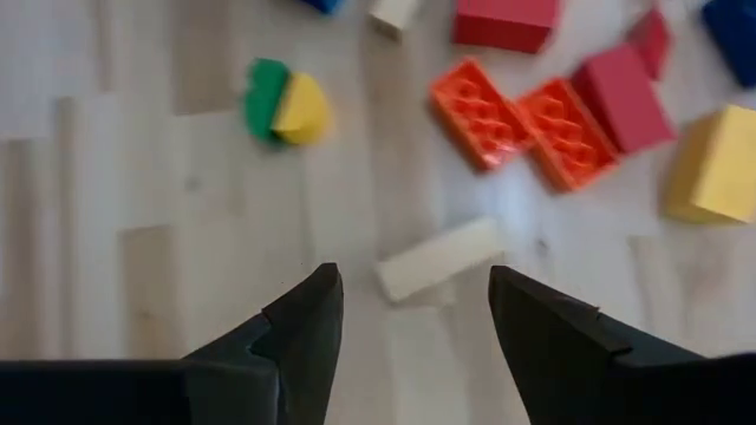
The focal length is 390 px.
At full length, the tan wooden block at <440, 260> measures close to 7.7 centimetres.
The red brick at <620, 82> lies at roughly 21.7 centimetres from the camera.
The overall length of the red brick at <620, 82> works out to 6.1 centimetres.
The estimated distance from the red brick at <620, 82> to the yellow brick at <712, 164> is 6.7 centimetres.
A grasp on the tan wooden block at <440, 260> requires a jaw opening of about 2.7 centimetres.
